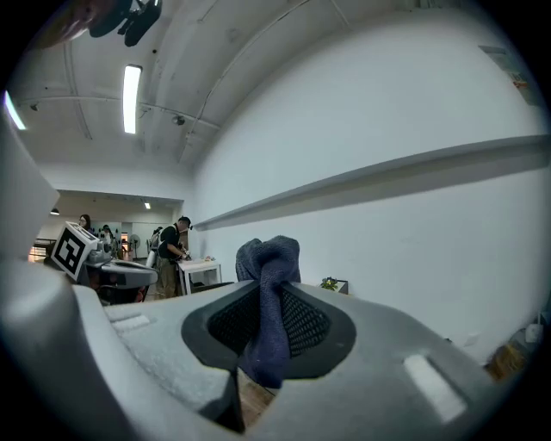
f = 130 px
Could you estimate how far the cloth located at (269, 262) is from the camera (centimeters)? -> 10.1 centimeters.
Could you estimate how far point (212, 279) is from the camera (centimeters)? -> 218.1 centimeters.
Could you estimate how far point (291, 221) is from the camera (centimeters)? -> 107.6 centimeters.
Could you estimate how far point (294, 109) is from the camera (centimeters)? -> 87.8 centimeters.
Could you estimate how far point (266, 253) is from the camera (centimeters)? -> 10.2 centimeters.
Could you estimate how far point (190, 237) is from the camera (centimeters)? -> 298.1 centimeters.
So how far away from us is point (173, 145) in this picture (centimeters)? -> 228.8 centimeters.
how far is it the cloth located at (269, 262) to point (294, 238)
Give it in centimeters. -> 97.9 centimeters.
